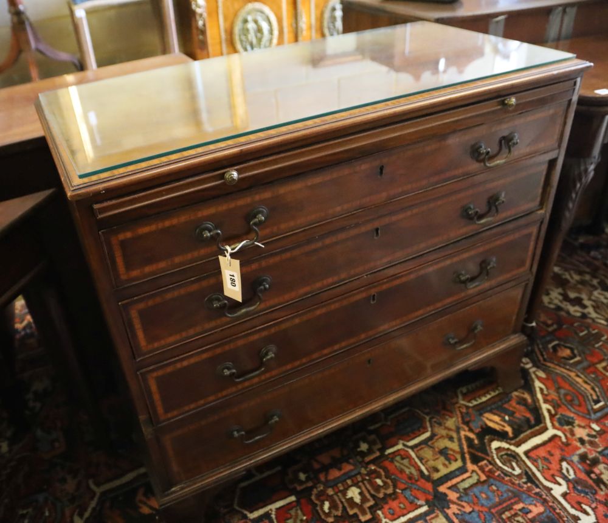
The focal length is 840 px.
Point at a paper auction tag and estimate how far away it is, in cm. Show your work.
Position in the image: (231, 277)
Opposite edges: (225, 256), (237, 301)
Size in the image = sqrt((237 - 225)^2 + (301 - 256)^2) = 47 px
Real size: about 7.1 cm
Depth = focal length * real size / size in the image = 840 * 7.1 / 47 = 126.9 cm
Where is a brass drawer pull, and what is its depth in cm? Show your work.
Position in the image: (216, 233)
Opposite edges: (197, 238), (267, 218)
Size in the image = sqrt((267 - 197)^2 + (238 - 218)^2) = 73 px
Real size: about 10.9 cm
Depth = focal length * real size / size in the image = 840 * 10.9 / 73 = 125.4 cm
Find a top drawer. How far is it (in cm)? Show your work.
Position in the image: (327, 192)
Opposite edges: (108, 258), (564, 115)
Size in the image = sqrt((564 - 108)^2 + (258 - 115)^2) = 478 px
Real size: about 74.0 cm
Depth = focal length * real size / size in the image = 840 * 74.0 / 478 = 130.0 cm
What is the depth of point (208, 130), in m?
1.219
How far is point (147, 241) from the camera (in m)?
1.204
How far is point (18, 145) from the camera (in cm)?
141.2
